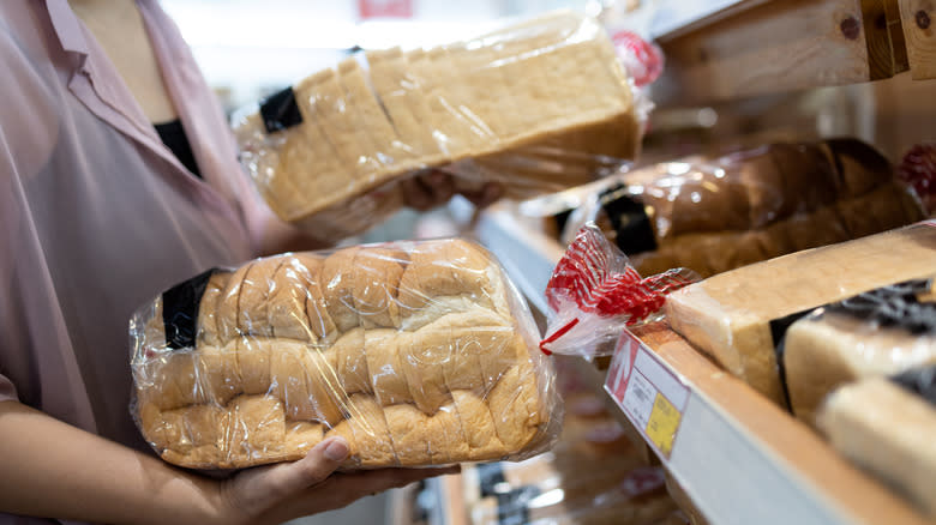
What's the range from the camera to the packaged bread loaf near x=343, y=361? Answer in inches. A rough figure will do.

17 inches.

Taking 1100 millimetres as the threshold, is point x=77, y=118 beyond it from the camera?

No.

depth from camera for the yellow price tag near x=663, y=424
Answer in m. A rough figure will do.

0.35 metres.

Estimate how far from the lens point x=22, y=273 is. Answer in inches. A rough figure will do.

18 inches.

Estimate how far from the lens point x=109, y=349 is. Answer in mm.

555 millimetres.

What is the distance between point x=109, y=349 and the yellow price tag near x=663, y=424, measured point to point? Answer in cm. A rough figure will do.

44 centimetres.

